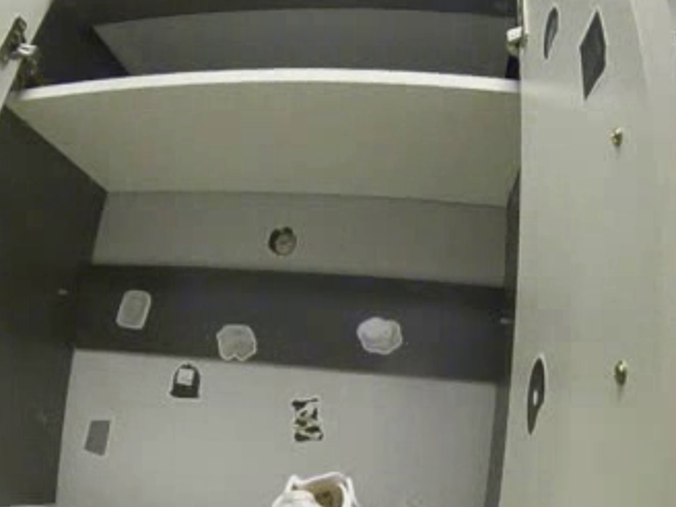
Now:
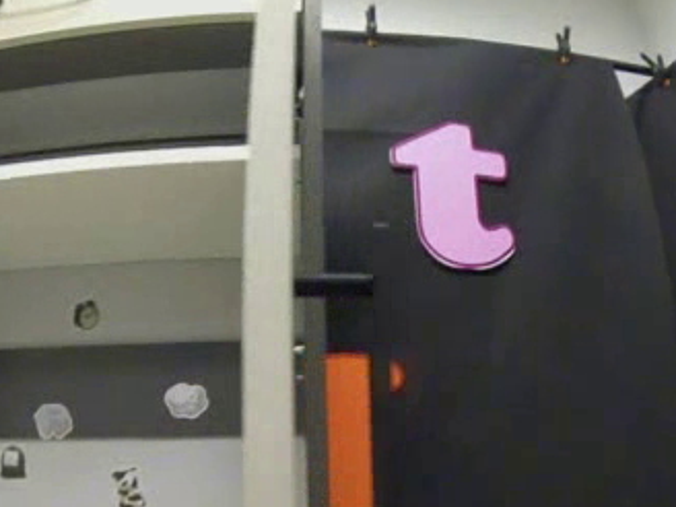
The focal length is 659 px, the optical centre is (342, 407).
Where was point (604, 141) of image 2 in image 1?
out of view
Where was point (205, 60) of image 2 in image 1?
[435, 2]
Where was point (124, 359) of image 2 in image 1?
[318, 289]
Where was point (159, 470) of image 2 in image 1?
[343, 404]
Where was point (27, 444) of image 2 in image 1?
[204, 363]
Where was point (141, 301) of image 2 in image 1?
[341, 234]
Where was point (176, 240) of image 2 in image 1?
[389, 174]
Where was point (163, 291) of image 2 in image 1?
[366, 226]
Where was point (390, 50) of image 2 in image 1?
hidden
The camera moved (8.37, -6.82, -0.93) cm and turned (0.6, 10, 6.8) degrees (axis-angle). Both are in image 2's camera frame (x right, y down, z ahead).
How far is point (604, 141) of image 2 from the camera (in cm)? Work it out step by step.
Same point in image 1: out of view, so can't triangulate
Depth by eye ≈ 94.2 cm
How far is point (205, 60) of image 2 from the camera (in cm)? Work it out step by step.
Same point in image 1: (435, 2)
Lens distortion: too large to triangulate
Depth by eye ≈ 55.4 cm
